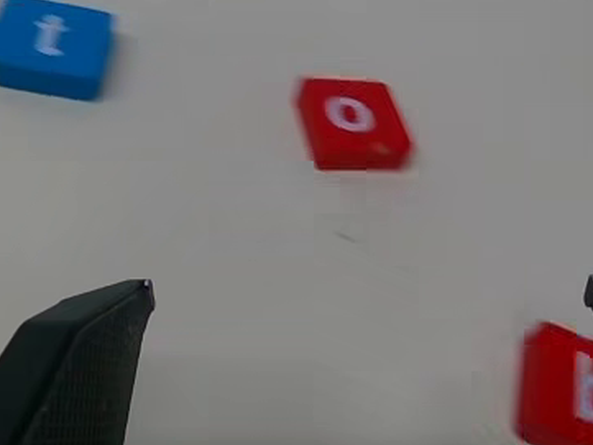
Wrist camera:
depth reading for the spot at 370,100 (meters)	0.223
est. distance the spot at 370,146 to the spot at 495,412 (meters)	0.089
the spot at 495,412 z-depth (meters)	0.173
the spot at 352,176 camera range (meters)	0.217
